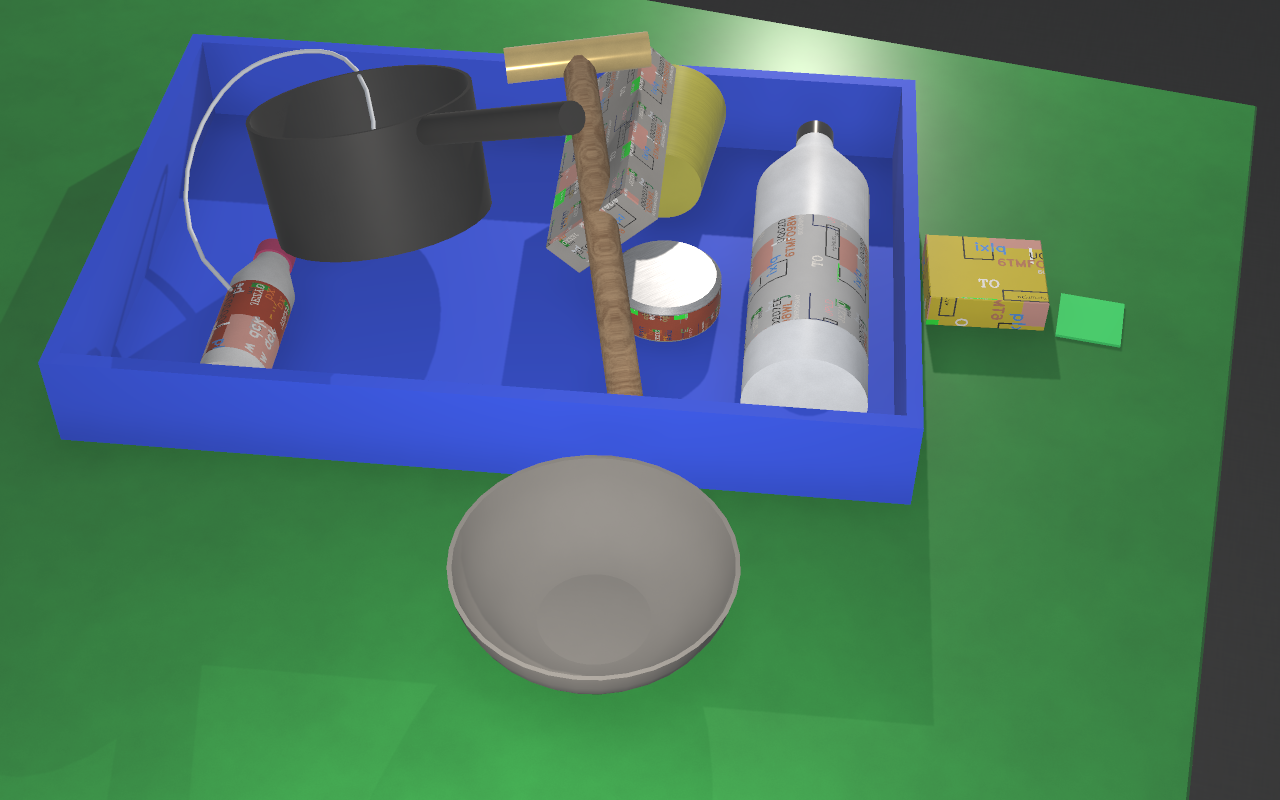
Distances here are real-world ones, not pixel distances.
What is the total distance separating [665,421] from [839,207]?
0.241 metres

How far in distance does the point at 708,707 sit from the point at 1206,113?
77.6 centimetres

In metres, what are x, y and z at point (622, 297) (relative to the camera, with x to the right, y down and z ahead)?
(-0.013, -0.074, 1.326)

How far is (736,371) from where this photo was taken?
53.70 inches

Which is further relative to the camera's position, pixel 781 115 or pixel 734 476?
pixel 781 115

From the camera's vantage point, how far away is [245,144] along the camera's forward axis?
1552 millimetres

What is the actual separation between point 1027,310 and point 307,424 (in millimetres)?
540

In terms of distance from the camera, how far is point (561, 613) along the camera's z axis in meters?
1.199

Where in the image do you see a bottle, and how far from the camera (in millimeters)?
(809, 281), 1303 millimeters

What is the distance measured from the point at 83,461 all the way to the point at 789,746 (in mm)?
536

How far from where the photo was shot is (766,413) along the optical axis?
1.232 m

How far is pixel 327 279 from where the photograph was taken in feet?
4.696

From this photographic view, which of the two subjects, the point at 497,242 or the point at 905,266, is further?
the point at 497,242

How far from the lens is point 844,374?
1.254 metres

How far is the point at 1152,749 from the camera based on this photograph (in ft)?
3.723

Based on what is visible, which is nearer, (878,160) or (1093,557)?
(1093,557)

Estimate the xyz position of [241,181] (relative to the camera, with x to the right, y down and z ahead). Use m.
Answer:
(-0.327, -0.179, 1.516)

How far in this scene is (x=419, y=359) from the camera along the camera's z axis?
136.9cm
